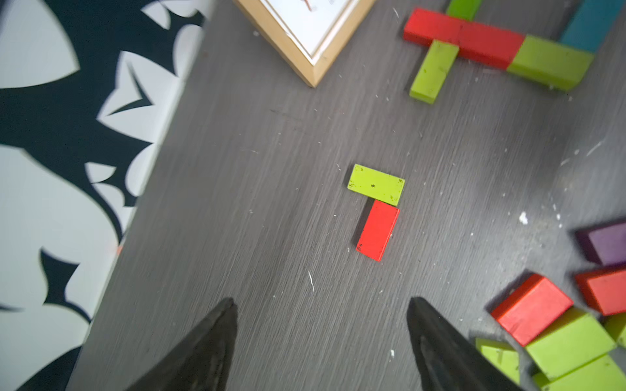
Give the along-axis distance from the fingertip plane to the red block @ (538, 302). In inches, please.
2.7 inches

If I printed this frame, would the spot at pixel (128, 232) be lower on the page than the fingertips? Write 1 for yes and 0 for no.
0

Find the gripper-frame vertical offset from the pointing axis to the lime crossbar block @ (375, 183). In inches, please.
down: 0.9 inches

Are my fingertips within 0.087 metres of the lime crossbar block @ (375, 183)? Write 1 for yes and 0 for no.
0

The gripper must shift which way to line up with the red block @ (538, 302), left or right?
right

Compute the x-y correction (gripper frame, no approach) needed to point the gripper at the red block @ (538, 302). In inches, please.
right: 7.8 inches / down: 3.5 inches

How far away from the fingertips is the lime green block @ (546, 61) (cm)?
30.9 centimetres

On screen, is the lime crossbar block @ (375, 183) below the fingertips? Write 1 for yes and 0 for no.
0

